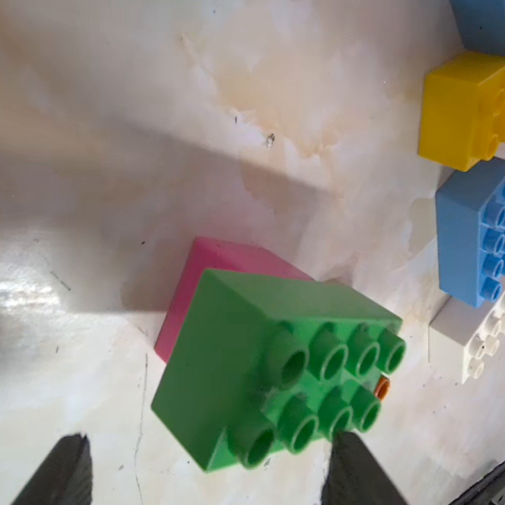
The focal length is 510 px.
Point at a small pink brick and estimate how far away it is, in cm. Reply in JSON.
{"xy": [210, 248], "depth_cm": 12.9}
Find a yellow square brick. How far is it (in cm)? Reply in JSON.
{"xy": [479, 109], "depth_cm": 17.4}
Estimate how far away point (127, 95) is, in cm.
10.4
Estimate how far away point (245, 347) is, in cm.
9.6
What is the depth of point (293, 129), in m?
0.142
